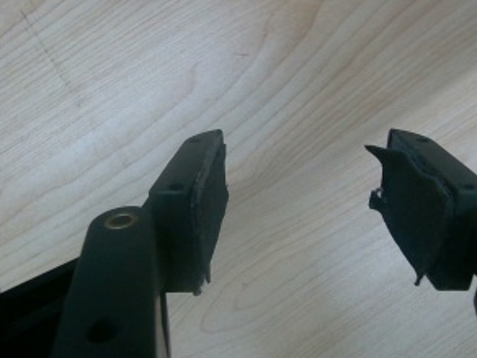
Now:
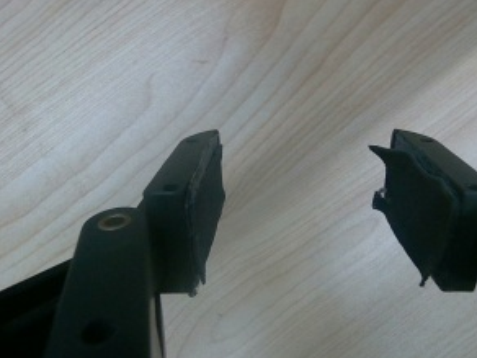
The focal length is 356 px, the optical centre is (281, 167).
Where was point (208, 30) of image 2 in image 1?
[249, 27]
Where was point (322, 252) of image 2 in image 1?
[342, 232]
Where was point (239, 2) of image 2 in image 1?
[279, 4]
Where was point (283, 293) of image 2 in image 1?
[304, 267]
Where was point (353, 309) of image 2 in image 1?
[368, 287]
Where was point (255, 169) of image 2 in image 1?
[285, 152]
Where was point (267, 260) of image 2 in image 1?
[290, 236]
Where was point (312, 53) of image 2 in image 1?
[342, 52]
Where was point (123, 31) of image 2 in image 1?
[173, 24]
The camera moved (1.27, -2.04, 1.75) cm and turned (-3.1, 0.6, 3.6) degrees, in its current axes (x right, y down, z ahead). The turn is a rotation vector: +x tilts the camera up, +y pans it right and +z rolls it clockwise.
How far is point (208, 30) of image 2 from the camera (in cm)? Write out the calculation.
Same point in image 1: (249, 27)
Lens distortion: small
Without the rotation = (249, 27) rotated by (3.1, -0.6, -3.6) degrees = (235, 7)
Shift in x = 235 − 208 = 27 px
Pixels from centre = 235 − 281 = -46 px
Depth = (focal length × move right − pixels from centre × move ahead) / shift = (356 × 1.27 − (-46) × 1.75) / 27 = (452.12 − (-80.5)) / 27 = 532.62 / 27 = 19.7 cm
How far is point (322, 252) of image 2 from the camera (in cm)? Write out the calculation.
Same point in image 1: (342, 232)
Lens distortion: small
Without the rotation = (342, 232) rotated by (3.1, -0.6, -3.6) degrees = (341, 208)
Shift in y = 208 − 252 = -44 px
Pixels from centre = 208 − 167 = 41 px
Depth = (focal length × move down − pixels from centre × move ahead) / shift = (356 × (-2.04) − 41 × 1.75) / (-44) = (-726.24 − 71.75) / (-44) = -797.99 / (-44) = 18.1 cm
